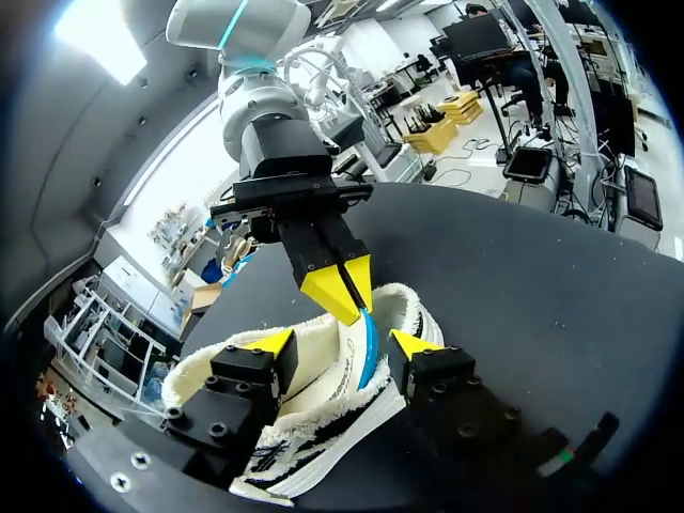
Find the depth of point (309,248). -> It's 13.7 centimetres away.
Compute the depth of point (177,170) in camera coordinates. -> About 333.5 centimetres from the camera.
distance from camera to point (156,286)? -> 307.1 centimetres, roughly.
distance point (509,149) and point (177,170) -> About 501.1 centimetres apart.
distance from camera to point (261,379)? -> It's roughly 7.1 centimetres from the lens.
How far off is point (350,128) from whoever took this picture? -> The camera is 116.5 centimetres from point (350,128).
